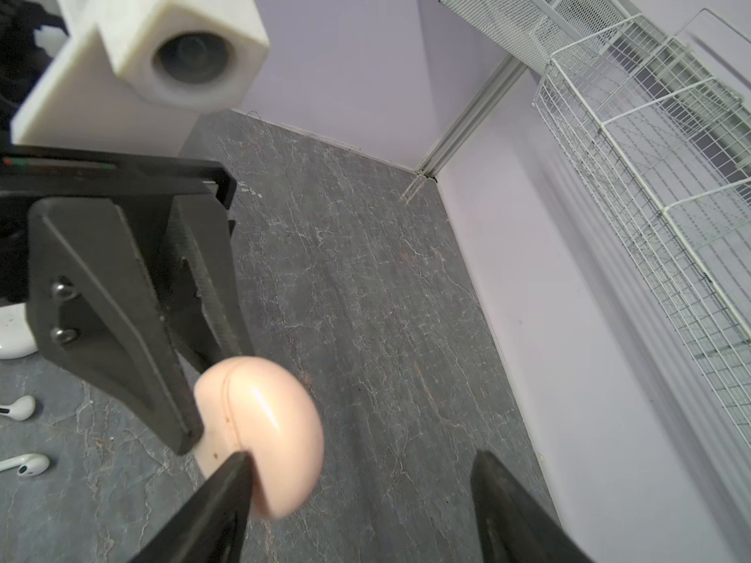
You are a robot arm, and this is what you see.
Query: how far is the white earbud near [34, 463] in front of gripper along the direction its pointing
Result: 3.7 in
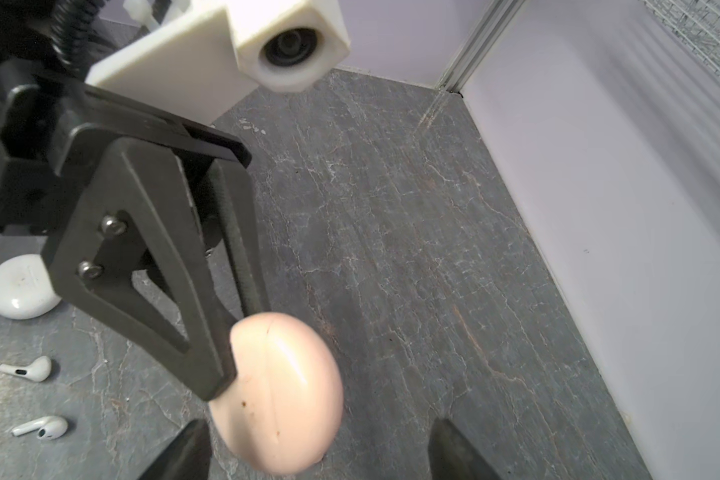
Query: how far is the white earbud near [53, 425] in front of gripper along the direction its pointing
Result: 3.6 in
